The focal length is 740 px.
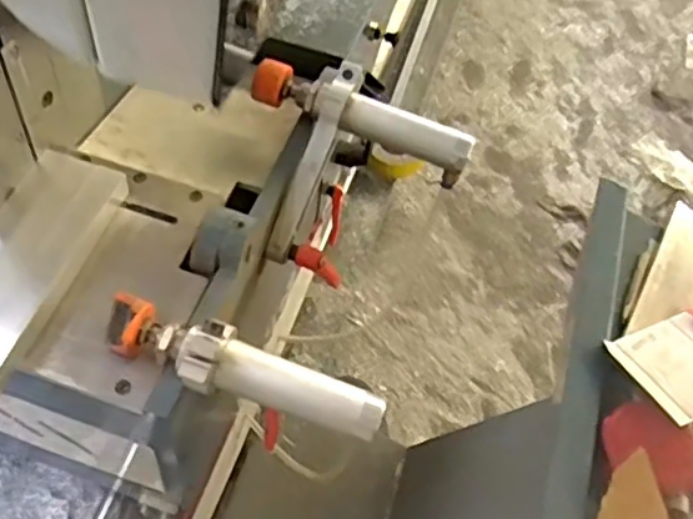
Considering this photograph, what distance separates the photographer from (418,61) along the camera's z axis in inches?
68.60

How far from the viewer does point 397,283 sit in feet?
5.409

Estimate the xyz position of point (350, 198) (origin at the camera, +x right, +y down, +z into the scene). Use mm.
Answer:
(7, -121, 1482)

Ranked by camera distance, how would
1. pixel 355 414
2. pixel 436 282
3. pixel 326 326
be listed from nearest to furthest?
pixel 355 414
pixel 326 326
pixel 436 282

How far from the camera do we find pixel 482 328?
5.350 feet

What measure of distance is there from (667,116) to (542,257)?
1.995 feet

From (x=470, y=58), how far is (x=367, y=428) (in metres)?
1.723

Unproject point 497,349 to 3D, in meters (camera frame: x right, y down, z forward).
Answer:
(0.324, 0.195, 1.609)

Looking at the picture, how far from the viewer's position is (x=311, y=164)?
26.81 inches

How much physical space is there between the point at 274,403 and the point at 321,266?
198 mm

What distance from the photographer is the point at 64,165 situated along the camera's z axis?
0.627 m

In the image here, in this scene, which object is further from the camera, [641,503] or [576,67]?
[576,67]

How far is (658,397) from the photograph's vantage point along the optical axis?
557 millimetres

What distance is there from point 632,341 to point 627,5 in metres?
1.893

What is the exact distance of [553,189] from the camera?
185.9 cm

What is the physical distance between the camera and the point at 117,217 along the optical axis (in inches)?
24.31

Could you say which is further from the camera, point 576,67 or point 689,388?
point 576,67

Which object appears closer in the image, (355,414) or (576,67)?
(355,414)

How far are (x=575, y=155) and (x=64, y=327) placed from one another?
161.0 cm

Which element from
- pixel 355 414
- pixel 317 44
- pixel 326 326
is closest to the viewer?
pixel 355 414

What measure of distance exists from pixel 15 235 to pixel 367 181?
99.3 cm

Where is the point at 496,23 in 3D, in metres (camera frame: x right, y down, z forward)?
(0.433, -0.686, 2.164)

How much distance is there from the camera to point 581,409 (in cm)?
55.0
